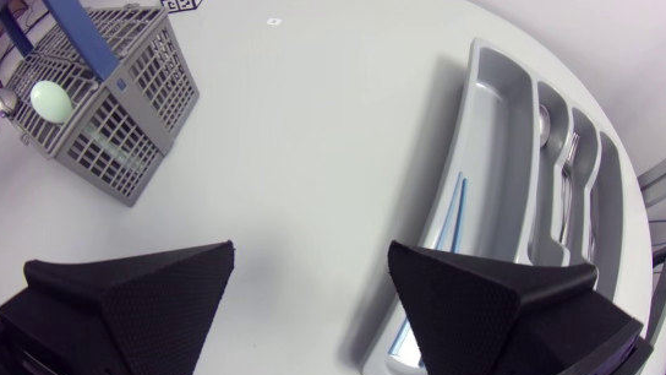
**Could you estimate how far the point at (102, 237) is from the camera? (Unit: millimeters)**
The camera is 203 millimeters from the point at (102, 237).

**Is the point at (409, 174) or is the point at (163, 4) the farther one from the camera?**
The more distant is the point at (163, 4).

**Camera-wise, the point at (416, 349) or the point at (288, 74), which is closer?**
the point at (416, 349)

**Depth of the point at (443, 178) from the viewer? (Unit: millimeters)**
I'd estimate 204 millimeters.

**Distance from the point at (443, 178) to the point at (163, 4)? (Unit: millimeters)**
That's roughly 463 millimeters.

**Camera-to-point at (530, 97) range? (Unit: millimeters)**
241 millimeters or so.

